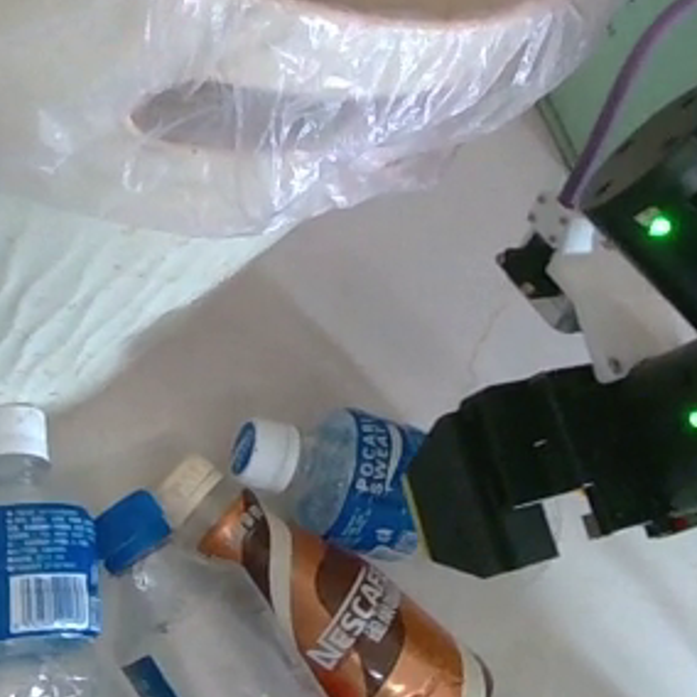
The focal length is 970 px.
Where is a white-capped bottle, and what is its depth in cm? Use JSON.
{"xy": [335, 472], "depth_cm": 42.7}
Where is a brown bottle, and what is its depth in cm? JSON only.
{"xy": [401, 681], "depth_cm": 38.7}
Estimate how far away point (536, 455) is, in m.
0.350
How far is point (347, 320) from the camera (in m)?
0.545
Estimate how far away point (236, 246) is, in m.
0.293
